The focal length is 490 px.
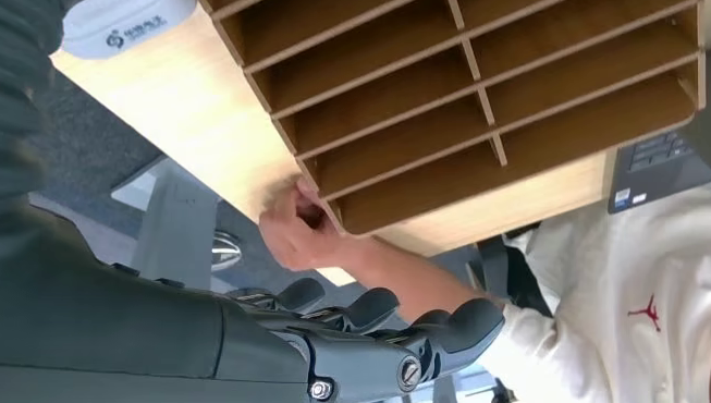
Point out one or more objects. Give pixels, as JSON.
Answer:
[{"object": "white card reader", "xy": [129, 14]}]

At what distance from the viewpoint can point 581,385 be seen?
60.3 cm

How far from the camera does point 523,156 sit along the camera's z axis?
345mm

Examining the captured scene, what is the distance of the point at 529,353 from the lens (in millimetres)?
606

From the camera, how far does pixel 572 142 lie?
33.6 cm
